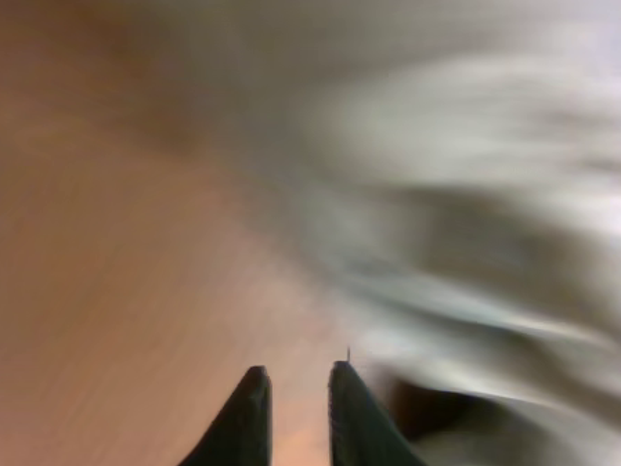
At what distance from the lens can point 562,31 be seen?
4.33 inches

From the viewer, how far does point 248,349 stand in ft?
0.529

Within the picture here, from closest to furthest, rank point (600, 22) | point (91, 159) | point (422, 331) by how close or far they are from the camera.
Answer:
point (600, 22)
point (91, 159)
point (422, 331)

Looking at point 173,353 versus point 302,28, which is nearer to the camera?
point 302,28

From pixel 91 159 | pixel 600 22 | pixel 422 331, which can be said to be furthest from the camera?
pixel 422 331

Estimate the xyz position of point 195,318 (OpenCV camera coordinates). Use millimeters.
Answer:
(-40, 30, 156)

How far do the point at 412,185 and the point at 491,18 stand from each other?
4.6 cm

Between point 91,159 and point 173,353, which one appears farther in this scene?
point 173,353

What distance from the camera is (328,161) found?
0.420 feet

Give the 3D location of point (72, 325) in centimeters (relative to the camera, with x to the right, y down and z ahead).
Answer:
(-8.7, 3.4, 16.1)

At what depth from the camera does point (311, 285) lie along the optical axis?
0.484ft

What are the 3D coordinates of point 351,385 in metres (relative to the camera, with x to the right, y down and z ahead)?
(0.007, 0.027, 0.081)

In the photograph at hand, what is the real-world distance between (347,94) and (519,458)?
14.7 centimetres

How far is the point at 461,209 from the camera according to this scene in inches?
5.21

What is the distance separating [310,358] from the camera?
0.162 metres

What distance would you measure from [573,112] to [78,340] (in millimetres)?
177

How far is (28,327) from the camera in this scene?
0.533 ft

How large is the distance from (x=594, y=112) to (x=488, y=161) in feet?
0.091

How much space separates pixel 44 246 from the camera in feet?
0.480

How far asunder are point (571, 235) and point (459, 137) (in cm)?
4.7

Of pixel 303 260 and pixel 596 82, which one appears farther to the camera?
pixel 303 260

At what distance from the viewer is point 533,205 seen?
0.131 meters

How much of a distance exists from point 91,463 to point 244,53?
0.189m
